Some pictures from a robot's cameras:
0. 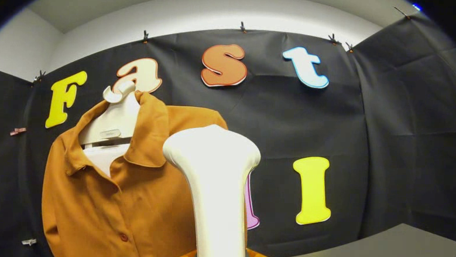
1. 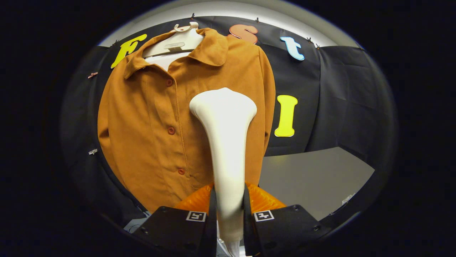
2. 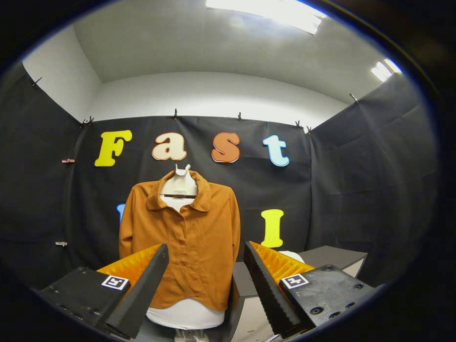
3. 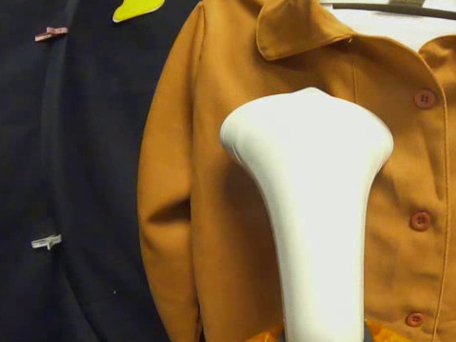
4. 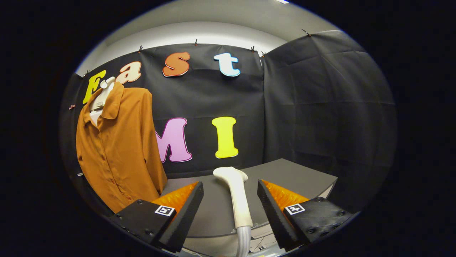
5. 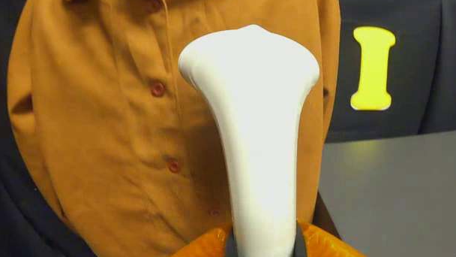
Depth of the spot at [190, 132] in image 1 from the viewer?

Approximately 19.8 cm.

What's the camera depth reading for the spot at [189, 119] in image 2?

112.8 cm or so.

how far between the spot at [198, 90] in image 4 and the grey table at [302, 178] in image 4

It's about 77.8 cm.

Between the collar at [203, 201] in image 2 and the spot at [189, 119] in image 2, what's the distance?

~85.2 cm

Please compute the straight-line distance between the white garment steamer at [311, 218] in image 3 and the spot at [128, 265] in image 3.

The distance is about 80.7 cm.

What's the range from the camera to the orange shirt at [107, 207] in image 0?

Estimated at 24.3 cm.

